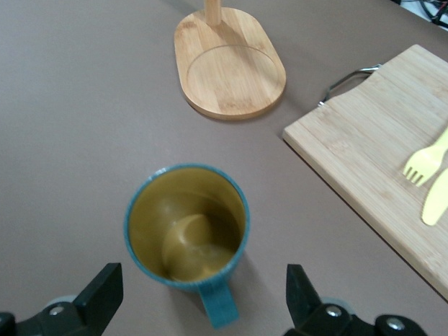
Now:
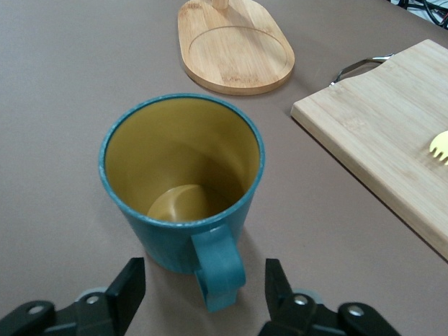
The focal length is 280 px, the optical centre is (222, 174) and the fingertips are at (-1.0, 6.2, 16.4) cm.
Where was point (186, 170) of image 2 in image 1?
[191, 205]
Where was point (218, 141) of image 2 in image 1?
[214, 191]
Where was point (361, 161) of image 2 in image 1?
[344, 184]
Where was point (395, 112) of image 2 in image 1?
[378, 130]
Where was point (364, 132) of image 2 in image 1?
[347, 154]
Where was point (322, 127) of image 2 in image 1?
[310, 152]
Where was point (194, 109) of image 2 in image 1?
[192, 174]
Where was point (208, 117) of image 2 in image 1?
[204, 178]
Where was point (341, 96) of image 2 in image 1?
[328, 118]
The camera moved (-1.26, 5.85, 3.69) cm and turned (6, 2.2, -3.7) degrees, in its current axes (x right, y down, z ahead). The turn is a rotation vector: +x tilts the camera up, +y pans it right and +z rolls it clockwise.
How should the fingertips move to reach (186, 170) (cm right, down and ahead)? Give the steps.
Same point in image 1: (191, 205)
Lens distortion: small
Corrected for the turn = (191, 205) rotated by (-6, -2.2, 3.7) degrees = (176, 233)
Parallax in y = 233 - 170 = 63 px
Pixels from centre = 233 - 174 = 59 px
Depth = (focal length * move down - pixels from centre * move ahead) / parallax = (280 * 5.85 - 59 * 3.69) / 63 = (1638 - 217.71) / 63 = 1420.29 / 63 = 22.5 cm
Right of the camera = (x - centre x) * depth / focal length = (186 - 222) * 22.5 / 280 = -2.9 cm
Down from the camera = (y - centre y) * depth / focal length = (170 - 174) * 22.5 / 280 = -0.3 cm
From the fingertips = (right, down, depth) - fingertips = (-2.9, -0.3, 22.5) - (-1.0, 6.2, 16.4) = (-1.9, -6.5, 6.1) cm
Between the fingers? no
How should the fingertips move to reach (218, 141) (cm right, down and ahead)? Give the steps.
Same point in image 1: (214, 191)
Lens distortion: small
Corrected for the turn = (214, 191) rotated by (-6, -2.2, 3.7) degrees = (201, 220)
Parallax in y = 220 - 141 = 79 px
Pixels from centre = 220 - 174 = 46 px
Depth = (focal length * move down - pixels from centre * move ahead) / parallax = (280 * 5.85 - 46 * 3.69) / 79 = (1638 - 169.74) / 79 = 1468.26 / 79 = 18.6 cm
Right of the camera = (x - centre x) * depth / focal length = (218 - 222) * 18.6 / 280 = -0.3 cm
Down from the camera = (y - centre y) * depth / focal length = (141 - 174) * 18.6 / 280 = -2.2 cm
From the fingertips = (right, down, depth) - fingertips = (-0.3, -2.2, 18.6) - (-1.0, 6.2, 16.4) = (0.7, -8.4, 2.2) cm
Between the fingers? no
